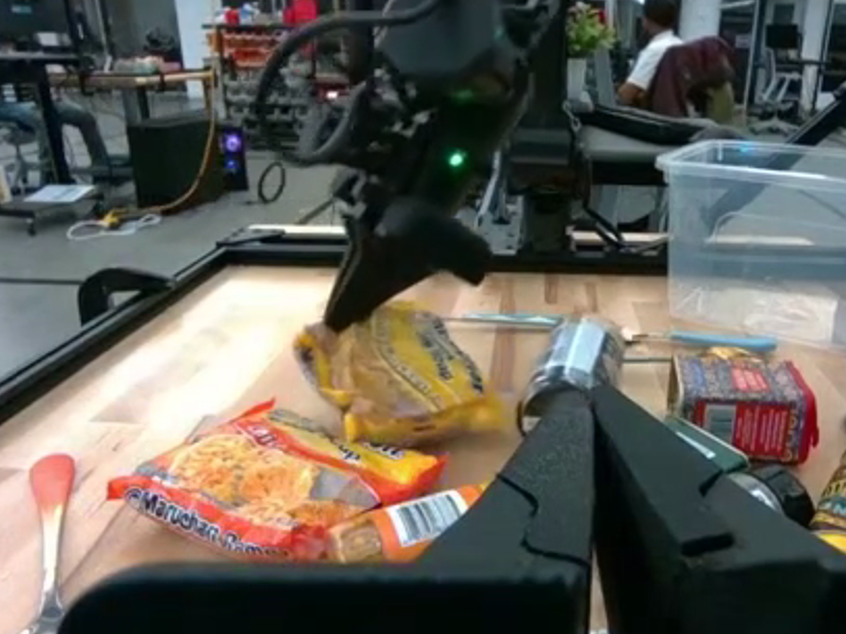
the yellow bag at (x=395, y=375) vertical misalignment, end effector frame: down by 5.2 inches
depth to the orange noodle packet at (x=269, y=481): 13.0 inches
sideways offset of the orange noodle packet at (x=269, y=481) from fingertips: left by 5.3 inches
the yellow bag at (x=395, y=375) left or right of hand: left
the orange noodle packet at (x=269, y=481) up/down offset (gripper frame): down by 5.6 inches
